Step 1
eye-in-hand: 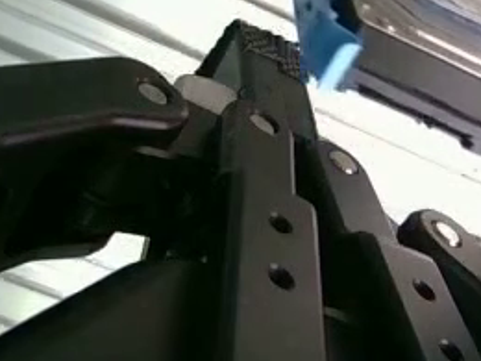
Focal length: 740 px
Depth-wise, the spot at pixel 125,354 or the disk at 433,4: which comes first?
The spot at pixel 125,354 is closest.
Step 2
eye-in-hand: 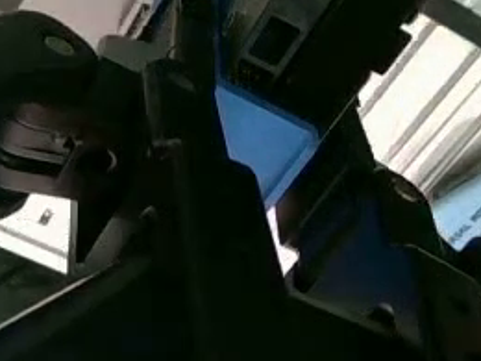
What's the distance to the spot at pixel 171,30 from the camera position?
Close to 0.129 metres.
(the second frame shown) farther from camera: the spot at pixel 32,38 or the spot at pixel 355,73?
The spot at pixel 355,73 lies farther out.
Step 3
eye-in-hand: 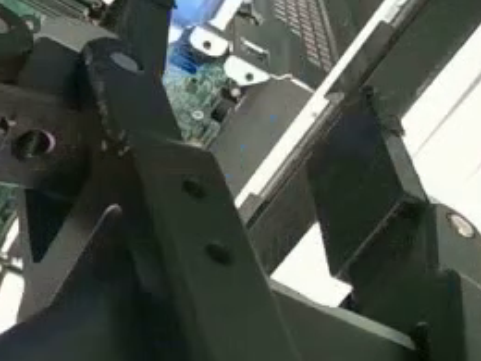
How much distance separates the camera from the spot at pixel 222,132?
About 0.410 metres.
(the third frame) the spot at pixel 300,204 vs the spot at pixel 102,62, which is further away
The farther one is the spot at pixel 300,204.
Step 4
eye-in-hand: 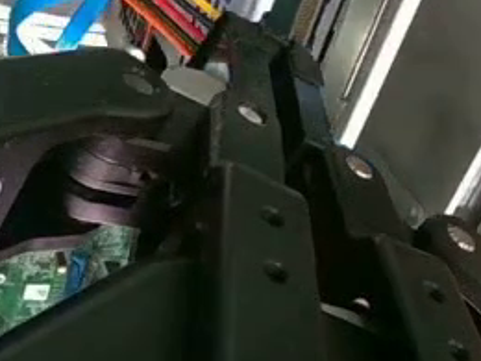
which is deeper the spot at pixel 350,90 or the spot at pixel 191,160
Probably the spot at pixel 350,90.
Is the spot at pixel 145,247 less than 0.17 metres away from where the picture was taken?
Yes.
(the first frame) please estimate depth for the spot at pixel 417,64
0.198 metres from the camera.
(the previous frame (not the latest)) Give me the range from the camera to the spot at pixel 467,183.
It's 0.469 metres away.
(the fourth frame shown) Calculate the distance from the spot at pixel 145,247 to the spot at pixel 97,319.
Around 0.037 metres, point to point.
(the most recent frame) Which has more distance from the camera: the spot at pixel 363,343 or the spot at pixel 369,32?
It's the spot at pixel 369,32.
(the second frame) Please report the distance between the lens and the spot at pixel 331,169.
Maybe 0.135 metres.
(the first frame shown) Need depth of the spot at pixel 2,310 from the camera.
The camera is 0.487 metres from the spot at pixel 2,310.
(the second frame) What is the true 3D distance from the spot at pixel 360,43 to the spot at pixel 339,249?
Close to 0.035 metres.
